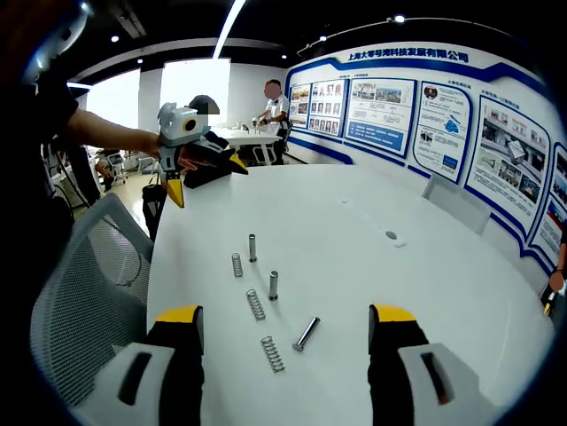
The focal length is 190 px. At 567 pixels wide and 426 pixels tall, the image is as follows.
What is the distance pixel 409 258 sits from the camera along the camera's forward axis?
389 millimetres

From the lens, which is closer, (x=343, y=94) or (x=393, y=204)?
(x=393, y=204)

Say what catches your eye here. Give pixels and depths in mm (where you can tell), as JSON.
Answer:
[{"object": "spring", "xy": [273, 354], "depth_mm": 200}, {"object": "mesh chair", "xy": [81, 294]}]

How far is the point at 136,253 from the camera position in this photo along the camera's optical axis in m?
0.308

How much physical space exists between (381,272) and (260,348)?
280mm

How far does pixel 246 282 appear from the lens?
0.306m

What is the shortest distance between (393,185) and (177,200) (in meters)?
1.023

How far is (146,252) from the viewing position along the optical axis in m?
0.336

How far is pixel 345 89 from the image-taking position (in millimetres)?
2400

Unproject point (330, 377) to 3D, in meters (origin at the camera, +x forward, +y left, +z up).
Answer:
(0.171, -0.056, -0.201)

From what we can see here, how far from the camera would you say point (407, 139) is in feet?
5.799

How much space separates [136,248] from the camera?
312 mm

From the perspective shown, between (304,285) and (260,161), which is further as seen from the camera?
(260,161)

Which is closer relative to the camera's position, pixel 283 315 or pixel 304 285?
pixel 283 315

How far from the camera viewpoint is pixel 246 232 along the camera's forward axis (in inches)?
17.13

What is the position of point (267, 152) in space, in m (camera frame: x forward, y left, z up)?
(2.482, 0.261, 0.943)

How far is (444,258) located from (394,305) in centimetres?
28.8

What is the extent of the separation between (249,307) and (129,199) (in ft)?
10.122
